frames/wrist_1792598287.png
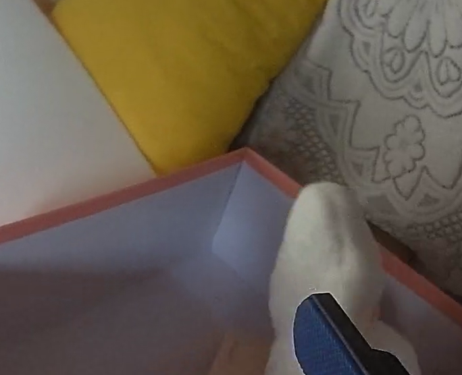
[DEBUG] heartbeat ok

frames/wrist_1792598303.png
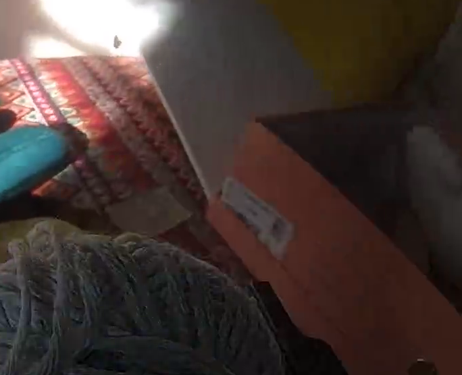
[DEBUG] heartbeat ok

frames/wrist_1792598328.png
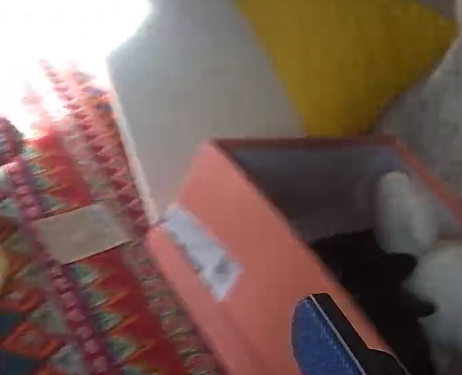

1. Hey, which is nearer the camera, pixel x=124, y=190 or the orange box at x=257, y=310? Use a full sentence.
Comparing pixel x=124, y=190 with the orange box at x=257, y=310, the nearer to the camera is the orange box at x=257, y=310.
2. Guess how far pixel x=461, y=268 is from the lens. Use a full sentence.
From where the picture was taken, pixel x=461, y=268 is about 37.0 centimeters away.
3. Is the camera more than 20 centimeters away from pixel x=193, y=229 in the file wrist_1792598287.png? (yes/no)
yes
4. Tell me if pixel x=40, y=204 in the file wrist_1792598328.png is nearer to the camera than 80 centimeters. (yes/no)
yes
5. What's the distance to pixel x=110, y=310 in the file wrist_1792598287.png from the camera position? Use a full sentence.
Looking through the camera, pixel x=110, y=310 in the file wrist_1792598287.png is about 33.9 centimeters away.
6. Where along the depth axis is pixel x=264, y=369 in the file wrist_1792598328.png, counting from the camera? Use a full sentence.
In camera coordinates, pixel x=264, y=369 in the file wrist_1792598328.png has a depth of 29.4 centimeters.
